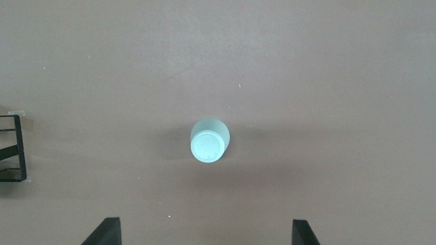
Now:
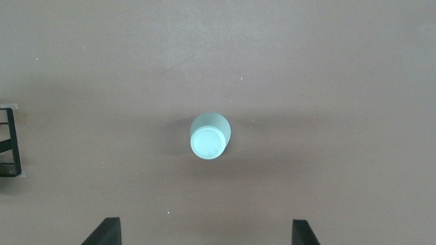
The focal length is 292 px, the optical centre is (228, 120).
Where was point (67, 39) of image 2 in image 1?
[73, 49]
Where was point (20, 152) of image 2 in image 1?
[26, 158]
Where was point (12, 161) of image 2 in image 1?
[18, 166]
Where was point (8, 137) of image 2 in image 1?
[15, 143]
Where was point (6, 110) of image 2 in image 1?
[13, 116]
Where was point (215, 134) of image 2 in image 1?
[214, 139]
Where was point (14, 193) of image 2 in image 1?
[19, 198]
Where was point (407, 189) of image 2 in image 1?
[402, 191]
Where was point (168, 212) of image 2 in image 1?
[169, 215]
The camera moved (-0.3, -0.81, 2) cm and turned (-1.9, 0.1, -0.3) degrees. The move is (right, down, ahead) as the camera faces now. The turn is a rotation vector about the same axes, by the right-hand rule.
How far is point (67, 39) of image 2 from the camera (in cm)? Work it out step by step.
Match in image 1: (73, 49)
Lens distortion: small
Corrected for the turn = (73, 49) rotated by (1.9, -0.1, 0.3) degrees = (71, 38)
Parallax in x = 71 - 67 = 4 px, too small to triangulate
Depth ~ 51.1 cm
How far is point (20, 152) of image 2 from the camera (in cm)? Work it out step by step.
Match in image 1: (26, 158)
Lens distortion: small
Corrected for the turn = (26, 158) rotated by (1.9, -0.1, 0.3) degrees = (26, 147)
Parallax in x = 26 - 20 = 6 px, too small to triangulate
Depth ~ 54.7 cm
